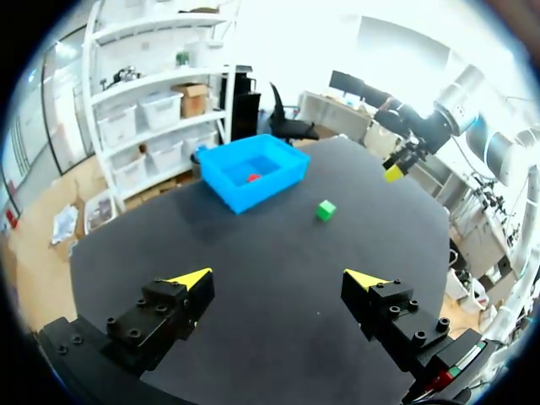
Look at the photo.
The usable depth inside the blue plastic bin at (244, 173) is 6.8 cm.
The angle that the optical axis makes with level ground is 43°.
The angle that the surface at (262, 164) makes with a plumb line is 88°.
